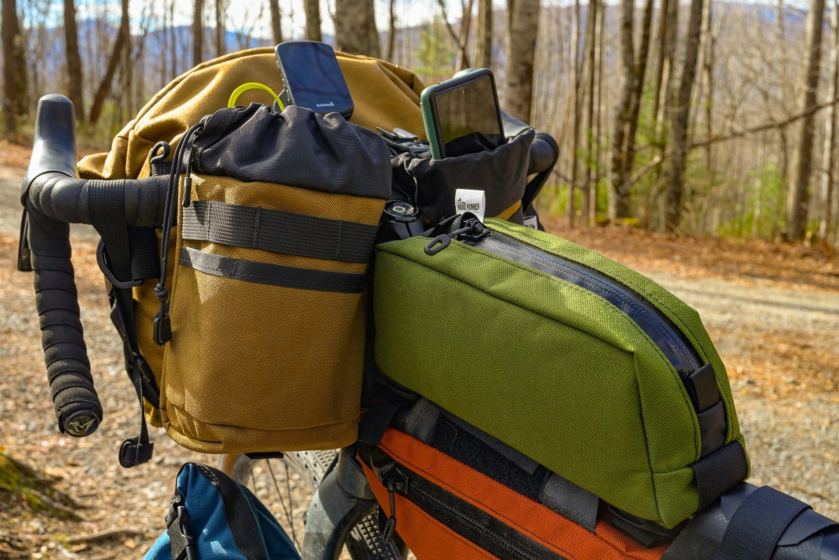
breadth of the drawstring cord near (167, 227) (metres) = 0.004
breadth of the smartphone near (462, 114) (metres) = 0.072
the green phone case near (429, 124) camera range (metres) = 0.687
